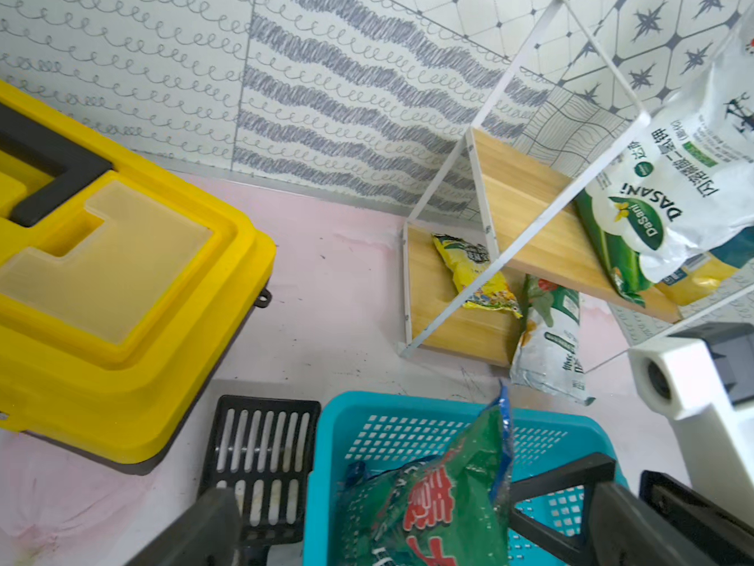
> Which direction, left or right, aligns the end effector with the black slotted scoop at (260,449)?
left
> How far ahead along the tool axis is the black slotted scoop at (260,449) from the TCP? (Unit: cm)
approximately 19.8cm
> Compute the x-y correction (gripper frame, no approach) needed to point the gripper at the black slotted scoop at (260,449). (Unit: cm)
14.9cm left, 19.8cm down
